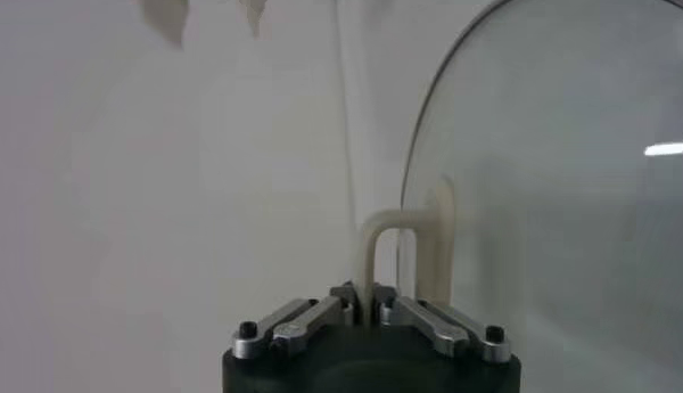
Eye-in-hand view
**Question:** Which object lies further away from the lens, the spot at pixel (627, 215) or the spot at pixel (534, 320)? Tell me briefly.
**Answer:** The spot at pixel (534, 320), it's more distant.

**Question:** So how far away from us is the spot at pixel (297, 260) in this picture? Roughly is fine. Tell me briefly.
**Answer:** 61 cm or so.

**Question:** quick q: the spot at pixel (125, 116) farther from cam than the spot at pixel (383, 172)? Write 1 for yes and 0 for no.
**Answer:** 1

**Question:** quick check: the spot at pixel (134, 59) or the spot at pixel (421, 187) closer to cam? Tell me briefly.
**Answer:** Going with the spot at pixel (421, 187).

